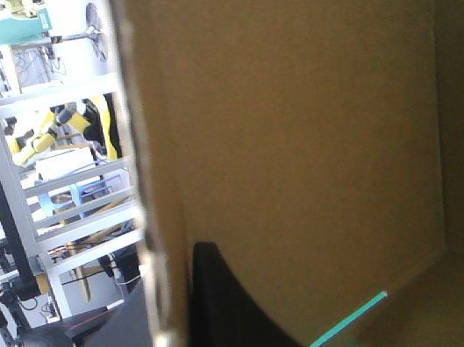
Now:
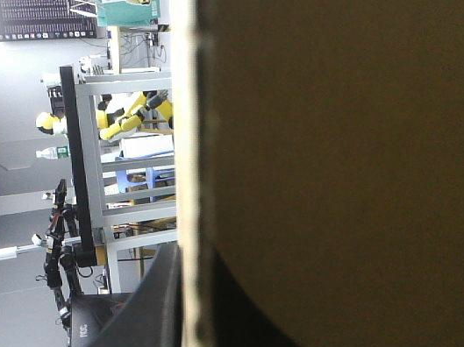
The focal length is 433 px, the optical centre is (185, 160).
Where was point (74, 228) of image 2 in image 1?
[6, 263]
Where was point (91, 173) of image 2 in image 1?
[15, 201]
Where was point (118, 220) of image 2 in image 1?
[53, 243]
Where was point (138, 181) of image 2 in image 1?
[63, 202]
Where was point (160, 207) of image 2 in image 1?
[92, 221]
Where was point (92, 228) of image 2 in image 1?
[28, 257]
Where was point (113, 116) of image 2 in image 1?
[23, 139]
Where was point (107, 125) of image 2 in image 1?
[19, 150]
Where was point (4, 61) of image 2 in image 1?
out of view
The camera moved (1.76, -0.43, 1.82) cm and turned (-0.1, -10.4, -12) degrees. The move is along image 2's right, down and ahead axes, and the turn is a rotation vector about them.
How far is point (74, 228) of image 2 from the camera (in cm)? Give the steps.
Same point in image 1: (6, 263)
Lens distortion: small
Corrected for the turn = (6, 263) rotated by (0.1, 10.4, 12) degrees = (76, 227)
Disparity in x = 76 - 74 = 2 px, too small to triangulate
Estimated depth: about 232.5 cm
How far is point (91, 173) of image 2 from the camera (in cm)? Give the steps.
Same point in image 1: (15, 201)
Lens distortion: small
Corrected for the turn = (15, 201) rotated by (0.1, 10.4, 12) degrees = (96, 172)
Disparity in x = 96 - 91 = 5 px, too small to triangulate
Estimated depth: about 201.1 cm
